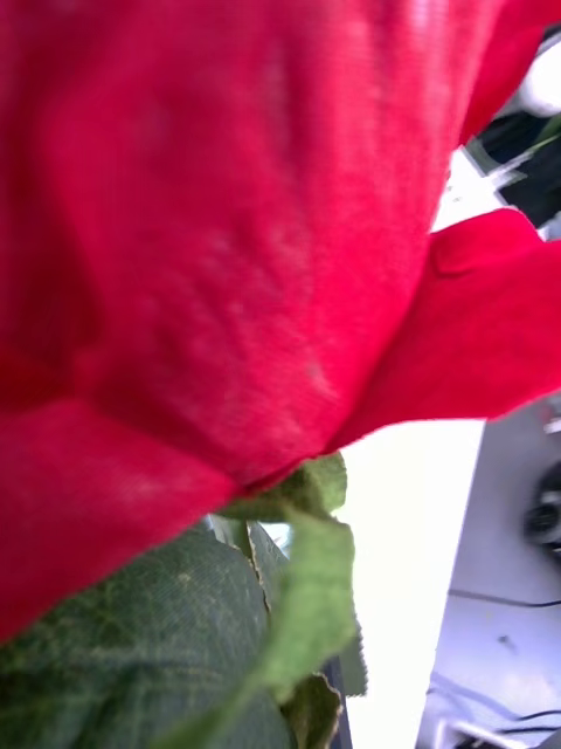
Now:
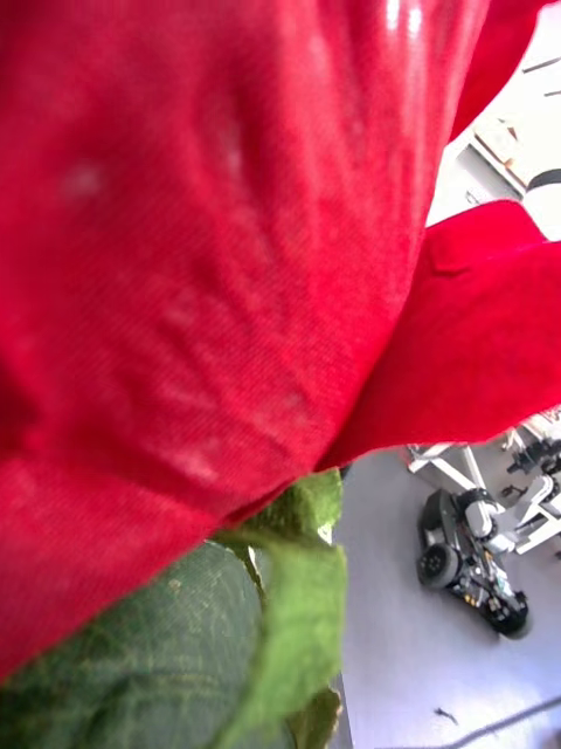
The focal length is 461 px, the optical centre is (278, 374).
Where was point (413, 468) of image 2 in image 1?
[551, 429]
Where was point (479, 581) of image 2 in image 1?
out of view
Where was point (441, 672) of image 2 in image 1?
[516, 611]
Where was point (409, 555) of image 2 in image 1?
[519, 504]
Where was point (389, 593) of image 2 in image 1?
[488, 528]
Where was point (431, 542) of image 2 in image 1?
[547, 501]
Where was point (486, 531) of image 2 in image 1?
out of view
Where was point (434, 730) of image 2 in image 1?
[492, 650]
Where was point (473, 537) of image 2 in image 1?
out of view
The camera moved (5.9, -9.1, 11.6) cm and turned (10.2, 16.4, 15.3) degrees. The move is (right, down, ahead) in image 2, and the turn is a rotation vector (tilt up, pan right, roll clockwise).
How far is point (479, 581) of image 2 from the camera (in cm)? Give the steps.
Same point in image 1: out of view, so can't triangulate
Depth by eye ≈ 210.6 cm
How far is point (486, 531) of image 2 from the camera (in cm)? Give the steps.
Same point in image 1: out of view, so can't triangulate
Depth by eye ≈ 219.9 cm
